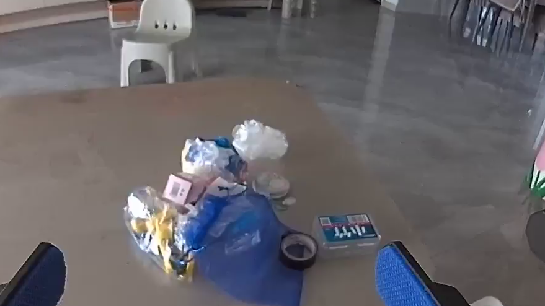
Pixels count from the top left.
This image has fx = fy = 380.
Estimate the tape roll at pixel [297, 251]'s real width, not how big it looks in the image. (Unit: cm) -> That'd be about 4.8 cm.
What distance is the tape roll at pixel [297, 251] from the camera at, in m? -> Roughly 0.456 m.
